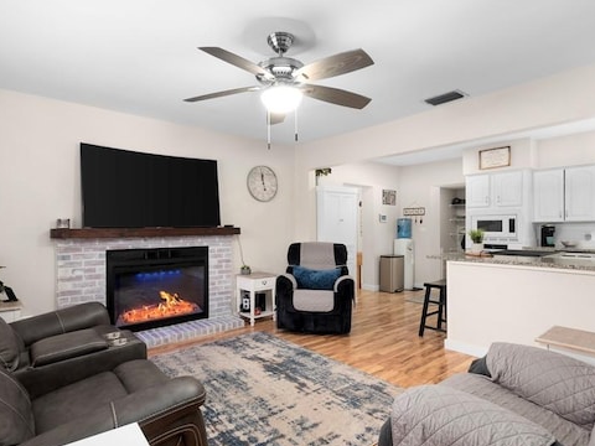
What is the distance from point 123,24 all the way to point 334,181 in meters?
4.48

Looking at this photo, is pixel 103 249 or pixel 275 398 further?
pixel 103 249

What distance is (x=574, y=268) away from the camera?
2800 mm

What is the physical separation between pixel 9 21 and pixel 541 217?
19.7 feet

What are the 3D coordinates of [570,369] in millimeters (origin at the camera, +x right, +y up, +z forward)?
(1235, -666, 1601)

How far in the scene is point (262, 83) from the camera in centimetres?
239

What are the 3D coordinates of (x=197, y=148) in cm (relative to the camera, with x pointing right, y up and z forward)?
(-124, 92, 439)

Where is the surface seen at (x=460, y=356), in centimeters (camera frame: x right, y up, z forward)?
(155, -127, 337)

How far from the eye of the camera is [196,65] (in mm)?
2635

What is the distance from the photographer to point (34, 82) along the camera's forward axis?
2.97m

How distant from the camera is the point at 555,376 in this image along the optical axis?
1.59m

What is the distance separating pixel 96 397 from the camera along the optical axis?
5.36 ft

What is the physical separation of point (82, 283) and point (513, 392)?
12.1ft

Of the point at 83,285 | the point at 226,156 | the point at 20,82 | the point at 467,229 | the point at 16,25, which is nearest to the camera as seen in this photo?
the point at 16,25

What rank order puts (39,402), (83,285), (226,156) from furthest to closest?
(226,156) > (83,285) > (39,402)

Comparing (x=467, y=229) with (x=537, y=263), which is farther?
(x=467, y=229)

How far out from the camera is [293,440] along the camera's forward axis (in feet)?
6.61

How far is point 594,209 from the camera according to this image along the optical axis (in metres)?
4.65

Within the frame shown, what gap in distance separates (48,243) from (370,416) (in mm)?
3259

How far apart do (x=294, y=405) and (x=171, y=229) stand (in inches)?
95.4

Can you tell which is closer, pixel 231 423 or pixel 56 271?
pixel 231 423

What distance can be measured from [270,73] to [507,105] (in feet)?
7.15

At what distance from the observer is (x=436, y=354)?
134 inches
